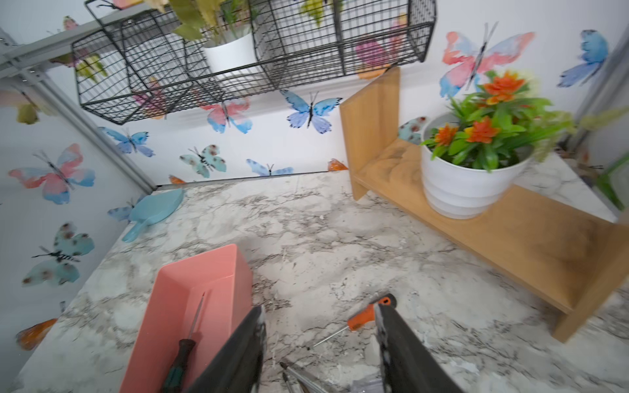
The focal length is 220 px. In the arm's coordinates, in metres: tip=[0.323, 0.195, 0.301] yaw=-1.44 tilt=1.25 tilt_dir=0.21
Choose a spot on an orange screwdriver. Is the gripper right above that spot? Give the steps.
Orange screwdriver: at (364, 316)
Where the gripper would land: below the image
Gap right in the image ≈ 0.014 m
Gap up in the image ≈ 0.086 m
Image right, in the arm's axes = (cos(yaw), sin(yaw)) = (cos(-1.44), sin(-1.44)) = (0.130, -0.991)
Image up, in the arm's axes = (-sin(yaw), cos(yaw)) = (0.991, 0.130)
Move = gap right · image right + gap up · image up = 0.014 · (0.130, -0.991) + 0.086 · (0.991, 0.130) = (0.087, -0.003) m
Target = tip + move = (0.323, 0.195) + (0.087, -0.003) = (0.410, 0.192) m
Distance to move = √(0.087² + (-0.003)²) = 0.087 m
Lined up (within 0.02 m)? 0.087 ≥ 0.02, so no
